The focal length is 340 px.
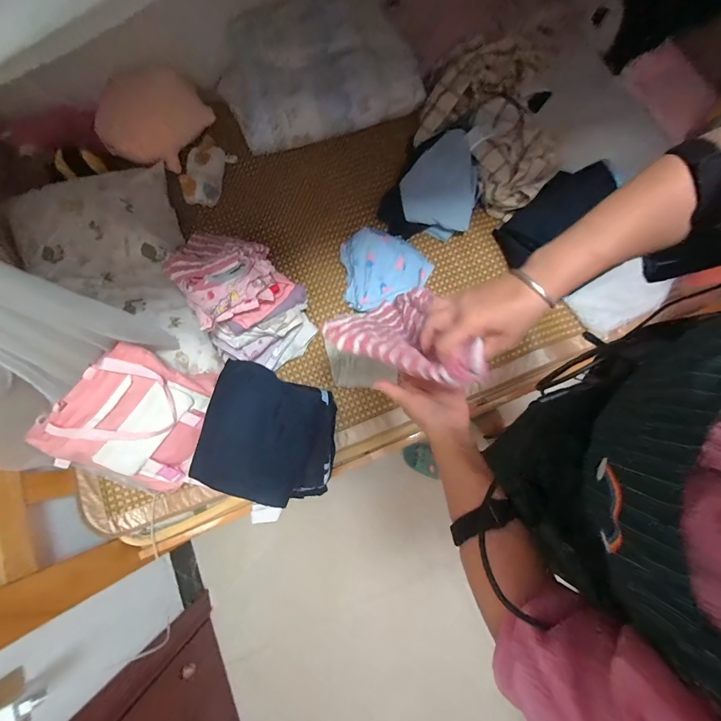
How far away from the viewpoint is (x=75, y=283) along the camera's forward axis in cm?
79.7

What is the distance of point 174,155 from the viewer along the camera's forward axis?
102.9 cm

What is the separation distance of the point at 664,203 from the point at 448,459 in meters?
0.314

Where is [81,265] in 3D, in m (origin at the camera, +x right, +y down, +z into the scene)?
(-0.657, -0.224, 0.811)

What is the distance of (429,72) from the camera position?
1.012 m

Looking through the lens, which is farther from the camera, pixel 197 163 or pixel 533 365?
pixel 197 163

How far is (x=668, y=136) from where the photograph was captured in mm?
970

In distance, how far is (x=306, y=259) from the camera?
96.7 centimetres

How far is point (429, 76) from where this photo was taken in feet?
3.358

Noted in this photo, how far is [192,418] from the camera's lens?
2.452ft

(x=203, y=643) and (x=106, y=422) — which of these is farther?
(x=203, y=643)

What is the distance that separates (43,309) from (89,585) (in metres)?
0.607

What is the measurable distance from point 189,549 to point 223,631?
0.281 m

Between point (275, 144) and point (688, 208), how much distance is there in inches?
38.63

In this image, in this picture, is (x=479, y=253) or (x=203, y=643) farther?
(x=203, y=643)

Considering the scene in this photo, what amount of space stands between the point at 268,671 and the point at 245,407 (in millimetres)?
1103

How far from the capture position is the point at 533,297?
32.8cm

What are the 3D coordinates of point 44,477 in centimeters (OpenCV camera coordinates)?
(-66.5, 24.6, 72.3)

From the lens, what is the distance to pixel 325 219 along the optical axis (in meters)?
0.998

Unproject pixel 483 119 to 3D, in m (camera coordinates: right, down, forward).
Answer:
(0.334, -0.653, 0.931)

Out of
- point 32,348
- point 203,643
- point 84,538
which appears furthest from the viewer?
point 203,643

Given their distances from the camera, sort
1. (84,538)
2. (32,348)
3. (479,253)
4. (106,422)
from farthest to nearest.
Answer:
(479,253)
(84,538)
(106,422)
(32,348)

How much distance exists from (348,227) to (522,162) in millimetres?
490
